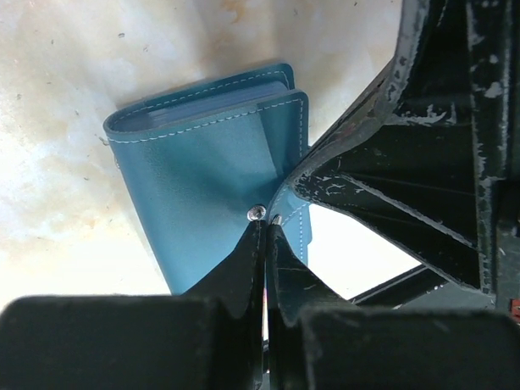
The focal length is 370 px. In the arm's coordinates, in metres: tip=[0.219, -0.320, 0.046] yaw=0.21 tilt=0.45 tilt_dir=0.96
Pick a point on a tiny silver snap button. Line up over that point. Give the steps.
Tiny silver snap button: at (257, 213)
Where the gripper would land: (241, 191)
Gap right in the picture ≈ -0.002 m
Gap up in the picture ≈ 0.010 m, after correcting for the viewing angle (in raw pixels, the point is below the landing spot)
Picture right, in the arm's axes = (cos(yaw), sin(yaw)) = (cos(0.21), sin(0.21)) = (0.978, 0.208)
Picture up, in the arm's axes = (-sin(yaw), cos(yaw)) = (-0.208, 0.978)
Move = gap right * picture right + gap up * picture up = -0.002 * (0.978, 0.208) + 0.010 * (-0.208, 0.978) = (-0.004, 0.009) m
Target = tip + move = (0.219, -0.320) + (-0.004, 0.009) = (0.215, -0.311) m
Distance to move = sqrt((-0.004)^2 + 0.009^2) = 0.010 m
Already lined up (within 0.02 m)? 0.010 < 0.02, so yes
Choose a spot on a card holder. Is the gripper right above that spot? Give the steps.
Card holder: at (213, 178)
Where the gripper would land: (241, 191)
Gap right in the picture ≈ -0.019 m
Gap up in the picture ≈ 0.031 m
Picture right, in the arm's axes = (cos(yaw), sin(yaw)) = (cos(0.21), sin(0.21)) = (0.978, 0.208)
Picture up, in the arm's axes = (-sin(yaw), cos(yaw)) = (-0.208, 0.978)
Move = gap right * picture right + gap up * picture up = -0.019 * (0.978, 0.208) + 0.031 * (-0.208, 0.978) = (-0.025, 0.026) m
Target = tip + move = (0.219, -0.320) + (-0.025, 0.026) = (0.194, -0.294) m
Distance to move = sqrt((-0.025)^2 + 0.026^2) = 0.036 m
Lined up (within 0.02 m)? 0.036 >= 0.02, so no
